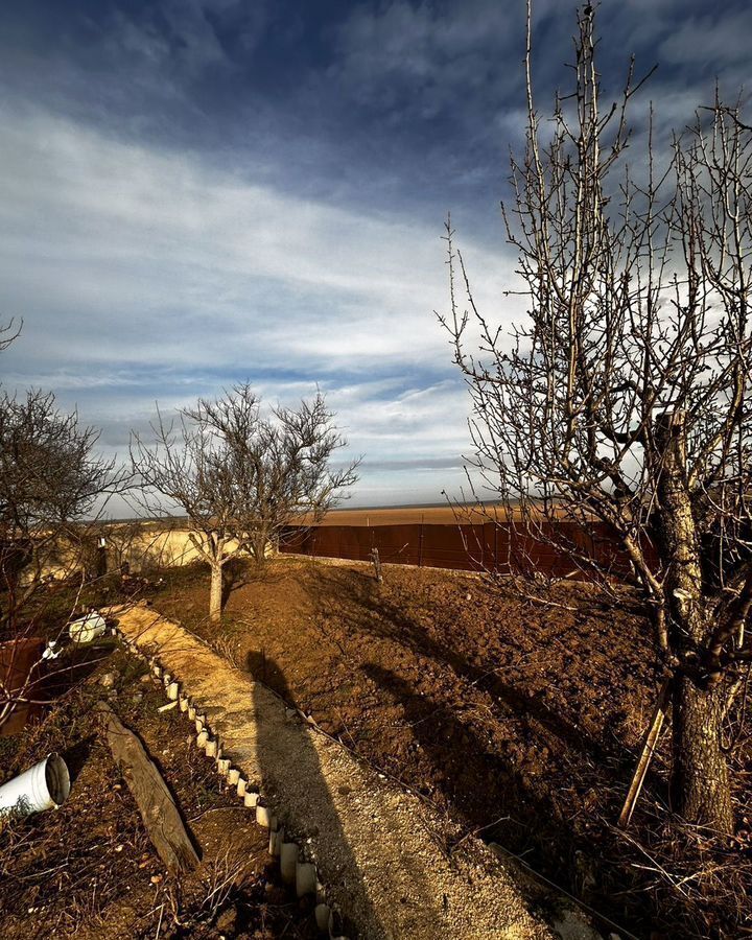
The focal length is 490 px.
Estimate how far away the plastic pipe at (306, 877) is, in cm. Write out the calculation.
Endpoints: (306, 862), (306, 895)
Real size ≈ 22.7 cm
Apparent size = 895 - 862 = 33 px
Distance from the camera = focal length × real size / apparent size = 490 × 22.7 / 33 = 337.1 cm
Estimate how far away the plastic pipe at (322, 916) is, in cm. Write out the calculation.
Endpoints: (321, 903), (324, 933)
Real size ≈ 18.9 cm
Apparent size = √((324 - 321)² + (933 - 903)²) = 30 px
Distance from the camera = focal length × real size / apparent size = 490 × 18.9 / 30 = 308.7 cm
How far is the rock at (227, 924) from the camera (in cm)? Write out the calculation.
Endpoints: (227, 909), (227, 939)
Real size ≈ 19.5 cm
Apparent size = 939 - 909 = 30 px
Distance from the camera = focal length × real size / apparent size = 490 × 19.5 / 30 = 318.5 cm
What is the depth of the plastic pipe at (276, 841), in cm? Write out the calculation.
Endpoints: (280, 828), (273, 858)
Real size ≈ 23.3 cm
Apparent size = √((280 - 273)² + (858 - 828)²) = 31 px
Distance from the camera = focal length × real size / apparent size = 490 × 23.3 / 31 = 368.3 cm
